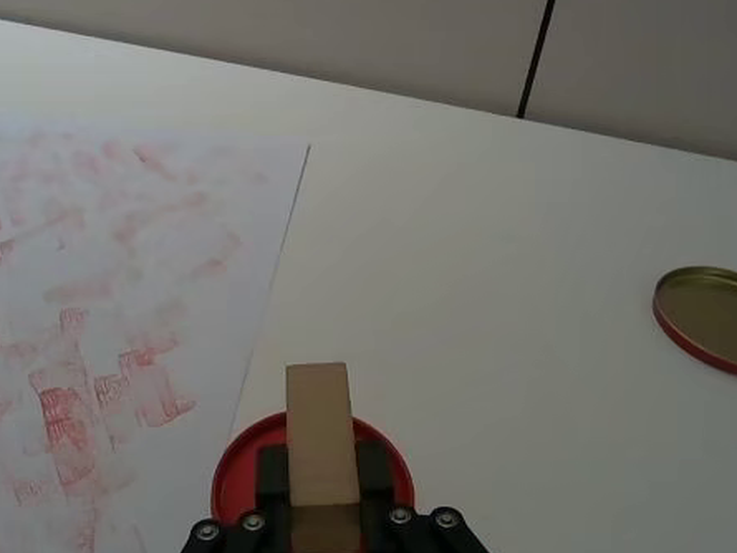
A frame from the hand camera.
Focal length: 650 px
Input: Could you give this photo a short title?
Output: Robot gripper stamping at a table
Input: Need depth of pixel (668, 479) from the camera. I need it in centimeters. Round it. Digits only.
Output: 24
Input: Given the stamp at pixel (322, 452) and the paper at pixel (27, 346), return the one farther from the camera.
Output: paper
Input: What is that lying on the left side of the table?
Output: It's a sheet of paper covered in smudged ink marks.
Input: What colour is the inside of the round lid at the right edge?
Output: The inside of the lid is a dull gold.
